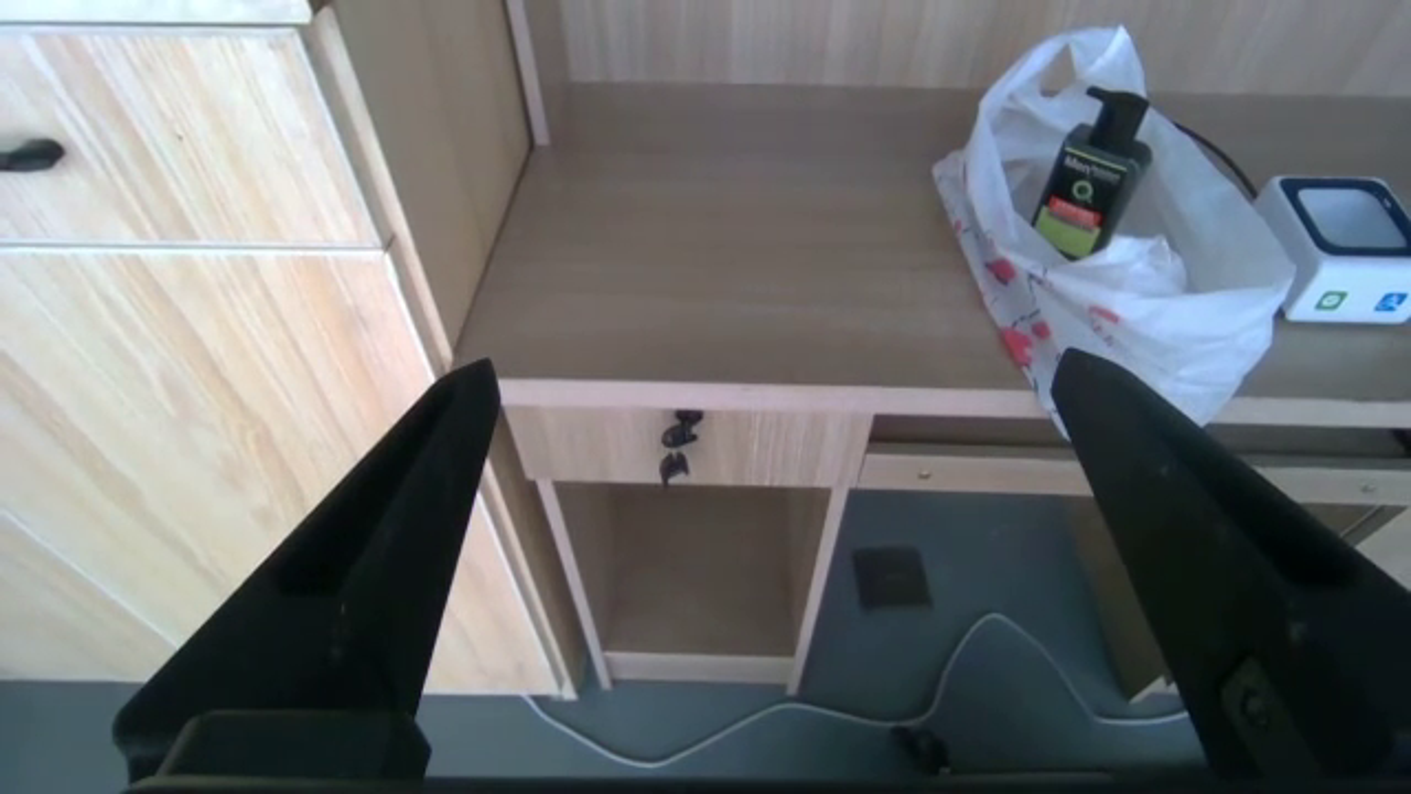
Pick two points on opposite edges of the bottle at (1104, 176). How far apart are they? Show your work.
Physical size ≈ 5.8 cm
Endpoints: (1059, 155), (1133, 190)
Size in pixels = √((1133 - 1059)² + (190 - 155)²) = 82 px
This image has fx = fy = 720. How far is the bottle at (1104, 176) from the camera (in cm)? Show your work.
Distance from the camera = focal length × physical size / size in pixels = 720 × 5.8 / 82 = 50.9 cm
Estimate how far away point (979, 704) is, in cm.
96.8
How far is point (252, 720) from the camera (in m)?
0.065
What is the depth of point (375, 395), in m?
0.500
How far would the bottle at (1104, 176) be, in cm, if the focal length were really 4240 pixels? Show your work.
Distance from the camera = focal length × physical size / size in pixels = 4240 × 5.8 / 82 = 299.9 cm
